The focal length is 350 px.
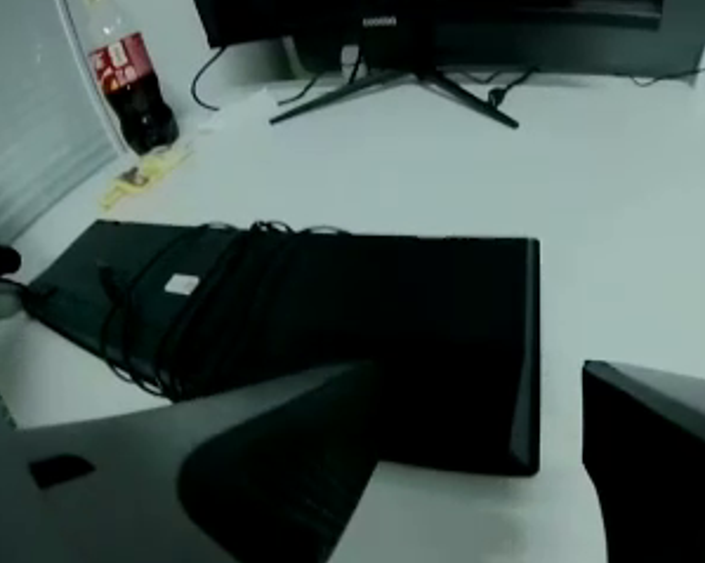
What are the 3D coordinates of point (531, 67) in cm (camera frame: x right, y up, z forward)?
(23.6, 29.7, 39.3)

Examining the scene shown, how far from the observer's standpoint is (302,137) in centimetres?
41.3

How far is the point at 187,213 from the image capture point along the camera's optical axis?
36.0cm

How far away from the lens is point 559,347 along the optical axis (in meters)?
0.167

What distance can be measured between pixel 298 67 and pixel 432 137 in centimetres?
37.5

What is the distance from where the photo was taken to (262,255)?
236 millimetres

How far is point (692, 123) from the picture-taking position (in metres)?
0.233

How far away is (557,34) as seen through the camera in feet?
1.104

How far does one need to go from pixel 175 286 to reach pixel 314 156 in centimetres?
19.6

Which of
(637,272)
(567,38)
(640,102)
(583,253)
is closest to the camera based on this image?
(637,272)

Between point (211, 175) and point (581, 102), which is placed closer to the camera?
point (581, 102)

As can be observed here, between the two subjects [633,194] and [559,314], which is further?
[633,194]

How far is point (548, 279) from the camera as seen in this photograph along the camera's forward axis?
0.632 feet

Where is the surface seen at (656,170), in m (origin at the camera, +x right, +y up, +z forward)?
(0.245, 0.083, 0.212)

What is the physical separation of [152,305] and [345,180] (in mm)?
183

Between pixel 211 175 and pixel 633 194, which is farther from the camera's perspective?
pixel 211 175

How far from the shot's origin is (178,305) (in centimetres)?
23.0

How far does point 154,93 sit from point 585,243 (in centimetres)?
57.9

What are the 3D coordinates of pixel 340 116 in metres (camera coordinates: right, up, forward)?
(-0.023, 0.204, 0.431)

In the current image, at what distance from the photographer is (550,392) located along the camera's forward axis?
0.513 feet

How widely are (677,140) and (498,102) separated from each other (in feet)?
0.669

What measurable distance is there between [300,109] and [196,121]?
0.222m

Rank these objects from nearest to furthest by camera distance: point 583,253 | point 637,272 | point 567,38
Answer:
point 637,272, point 583,253, point 567,38
